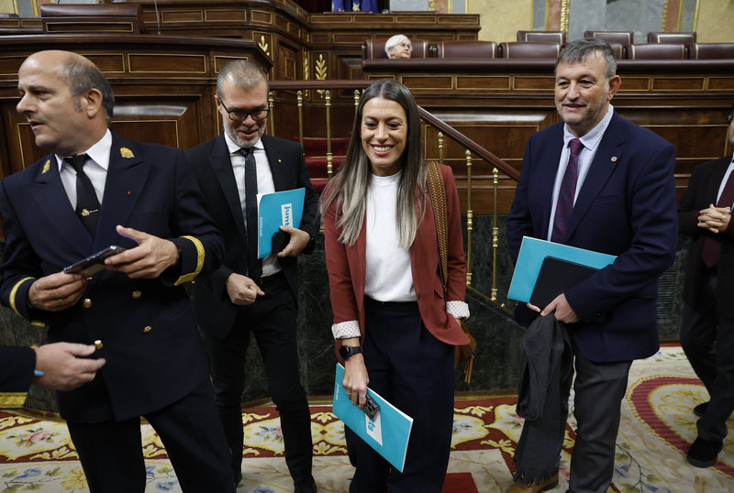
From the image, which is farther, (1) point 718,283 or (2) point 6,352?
(1) point 718,283

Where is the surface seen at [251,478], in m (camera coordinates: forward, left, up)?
(2.25, 0.54, -1.08)

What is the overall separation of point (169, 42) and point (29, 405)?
8.03ft

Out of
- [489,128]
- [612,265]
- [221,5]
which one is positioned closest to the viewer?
[612,265]

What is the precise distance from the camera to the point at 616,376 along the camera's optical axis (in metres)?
1.66

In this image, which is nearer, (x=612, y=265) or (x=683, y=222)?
(x=612, y=265)

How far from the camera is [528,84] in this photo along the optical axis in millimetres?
3984

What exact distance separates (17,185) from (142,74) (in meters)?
2.17

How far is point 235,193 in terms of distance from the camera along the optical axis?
1.75m

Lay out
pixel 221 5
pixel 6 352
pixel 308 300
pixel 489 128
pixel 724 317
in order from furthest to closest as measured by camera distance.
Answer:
pixel 221 5 → pixel 489 128 → pixel 308 300 → pixel 724 317 → pixel 6 352

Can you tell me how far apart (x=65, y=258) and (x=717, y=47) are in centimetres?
668

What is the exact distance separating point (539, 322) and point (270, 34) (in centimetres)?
496

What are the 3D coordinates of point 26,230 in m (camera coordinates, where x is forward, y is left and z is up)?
(1.25, 0.88, 0.04)

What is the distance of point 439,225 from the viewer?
59.6 inches

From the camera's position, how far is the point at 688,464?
2285 millimetres

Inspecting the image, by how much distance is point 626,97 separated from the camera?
13.5 feet

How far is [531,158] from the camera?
72.8 inches

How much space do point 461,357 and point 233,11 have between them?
513cm

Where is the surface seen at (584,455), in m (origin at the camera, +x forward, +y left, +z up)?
(1.74, -0.78, -0.76)

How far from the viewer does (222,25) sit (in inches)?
214

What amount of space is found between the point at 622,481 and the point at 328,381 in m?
1.69

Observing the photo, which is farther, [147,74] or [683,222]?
[147,74]

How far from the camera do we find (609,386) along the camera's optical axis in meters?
1.67
